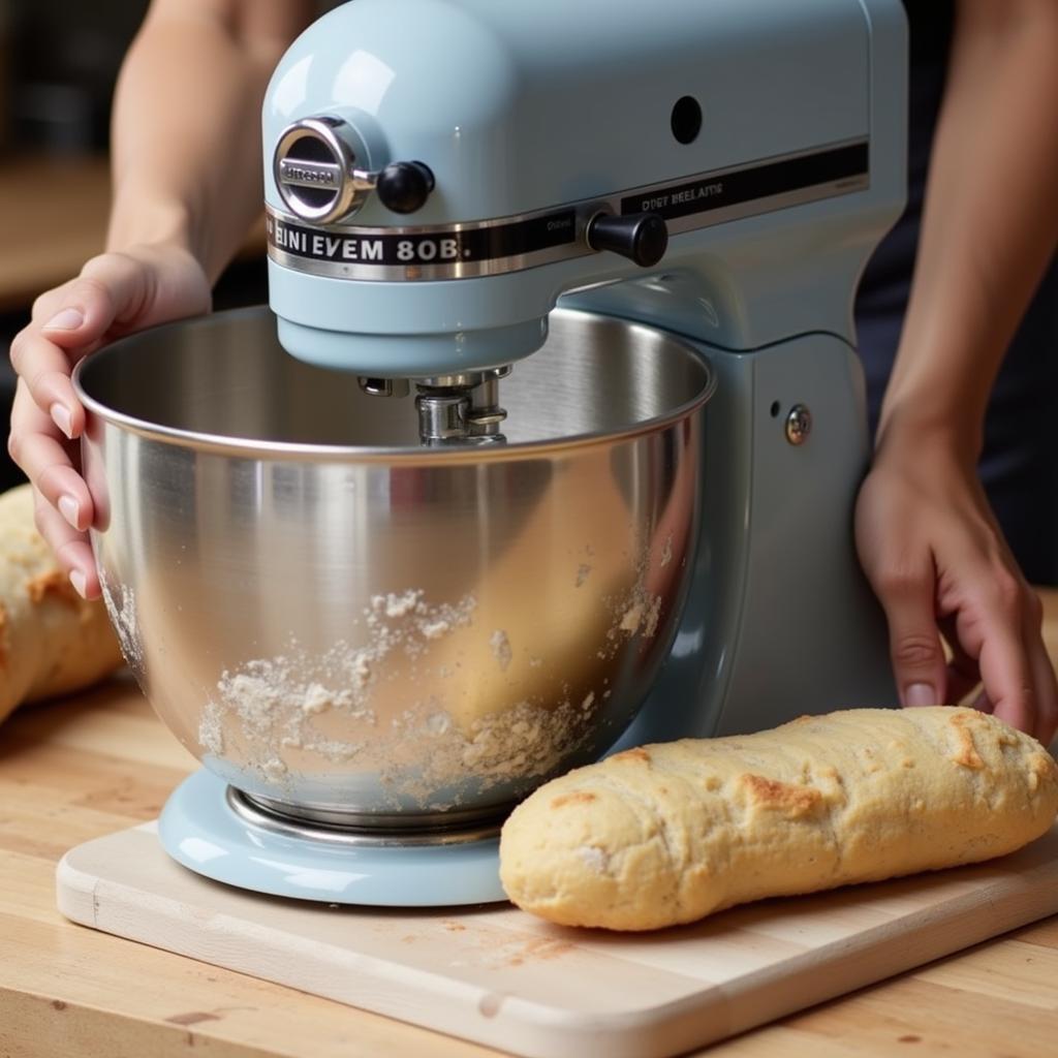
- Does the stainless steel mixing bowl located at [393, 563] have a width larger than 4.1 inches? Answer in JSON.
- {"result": true}
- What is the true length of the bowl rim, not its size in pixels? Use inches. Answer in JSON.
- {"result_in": 8.4}
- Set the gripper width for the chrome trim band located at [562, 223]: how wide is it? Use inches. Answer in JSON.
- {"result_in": 0.7}
